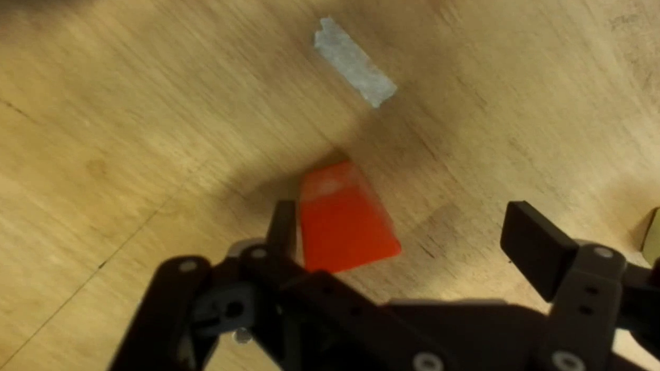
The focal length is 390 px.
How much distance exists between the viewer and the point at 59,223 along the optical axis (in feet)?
0.63

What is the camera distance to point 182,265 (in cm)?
10.4

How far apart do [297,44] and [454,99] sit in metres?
0.07

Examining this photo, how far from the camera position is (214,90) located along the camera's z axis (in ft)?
0.55

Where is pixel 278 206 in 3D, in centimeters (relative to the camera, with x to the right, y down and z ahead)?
(-2.0, 0.8, 14.7)

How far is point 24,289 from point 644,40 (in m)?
0.32

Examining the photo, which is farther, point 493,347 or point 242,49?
point 242,49

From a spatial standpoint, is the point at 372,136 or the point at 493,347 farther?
the point at 372,136

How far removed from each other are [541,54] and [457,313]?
0.13 meters

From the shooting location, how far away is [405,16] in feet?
0.52

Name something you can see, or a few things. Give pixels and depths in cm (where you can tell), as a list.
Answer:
- yellow cube (656, 238)
- small tape strip (355, 62): 16.5 cm

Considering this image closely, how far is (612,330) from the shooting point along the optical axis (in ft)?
0.25

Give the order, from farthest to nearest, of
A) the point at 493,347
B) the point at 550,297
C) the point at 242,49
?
1. the point at 242,49
2. the point at 550,297
3. the point at 493,347

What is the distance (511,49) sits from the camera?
0.534ft

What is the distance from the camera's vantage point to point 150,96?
169mm

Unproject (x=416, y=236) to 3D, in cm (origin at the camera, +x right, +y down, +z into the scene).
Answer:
(4.4, 2.6, 19.5)

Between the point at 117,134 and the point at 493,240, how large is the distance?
18.8 cm

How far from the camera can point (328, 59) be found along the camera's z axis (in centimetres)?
16.4
